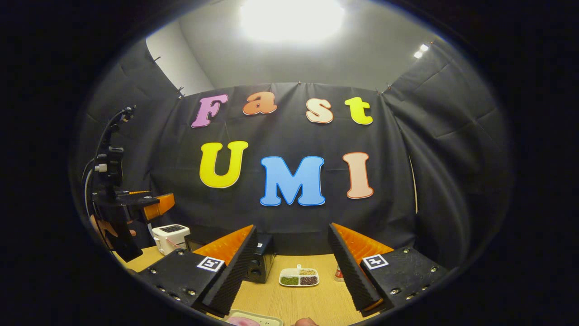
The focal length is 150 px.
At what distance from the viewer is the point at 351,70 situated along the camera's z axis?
1.446 m

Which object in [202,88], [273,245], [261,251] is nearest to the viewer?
[261,251]

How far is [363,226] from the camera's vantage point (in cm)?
63.1

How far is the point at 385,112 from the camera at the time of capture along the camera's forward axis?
76.0cm

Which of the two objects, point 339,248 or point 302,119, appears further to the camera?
point 302,119

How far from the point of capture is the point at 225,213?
651 millimetres

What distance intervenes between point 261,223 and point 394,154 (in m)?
0.849

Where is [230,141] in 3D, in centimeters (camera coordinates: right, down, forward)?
(-32.9, -15.4, 73.9)

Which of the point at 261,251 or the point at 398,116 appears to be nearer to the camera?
the point at 261,251

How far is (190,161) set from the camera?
71.9cm

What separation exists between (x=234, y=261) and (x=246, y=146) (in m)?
0.713

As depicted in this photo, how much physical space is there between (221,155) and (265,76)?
1.707 m

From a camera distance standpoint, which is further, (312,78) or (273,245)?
(312,78)

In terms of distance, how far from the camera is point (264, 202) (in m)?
0.663

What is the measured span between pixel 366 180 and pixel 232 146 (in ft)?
2.442

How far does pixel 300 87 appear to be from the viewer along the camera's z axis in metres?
0.825

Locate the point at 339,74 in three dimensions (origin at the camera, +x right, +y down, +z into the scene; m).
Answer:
(0.686, -1.460, 1.567)

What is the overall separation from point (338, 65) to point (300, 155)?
1.731 meters

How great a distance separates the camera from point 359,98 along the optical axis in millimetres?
803

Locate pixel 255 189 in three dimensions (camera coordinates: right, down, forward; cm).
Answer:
(-16.9, 12.6, 67.9)

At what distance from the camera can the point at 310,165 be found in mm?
699

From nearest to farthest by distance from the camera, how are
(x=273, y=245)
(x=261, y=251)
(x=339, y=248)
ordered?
(x=339, y=248), (x=261, y=251), (x=273, y=245)

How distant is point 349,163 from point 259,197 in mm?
493
